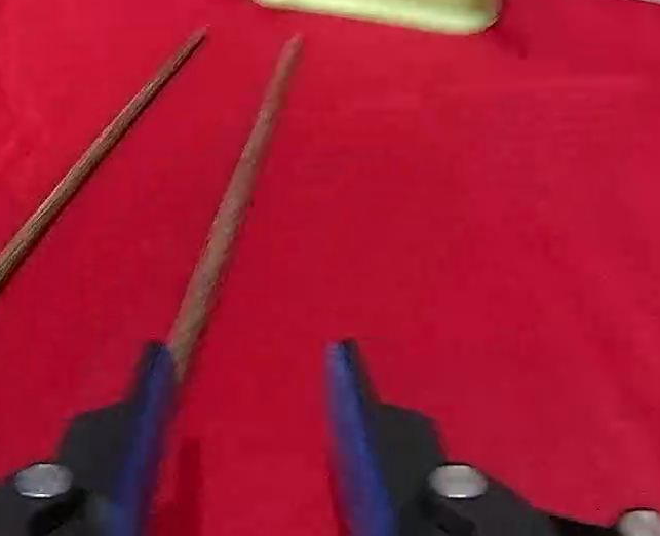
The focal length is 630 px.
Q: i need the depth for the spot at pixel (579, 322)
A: About 0.185 metres.
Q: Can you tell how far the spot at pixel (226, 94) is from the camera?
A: About 0.271 metres.
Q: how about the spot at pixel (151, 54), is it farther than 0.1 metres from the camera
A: Yes.
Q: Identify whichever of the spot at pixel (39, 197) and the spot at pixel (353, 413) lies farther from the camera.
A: The spot at pixel (39, 197).
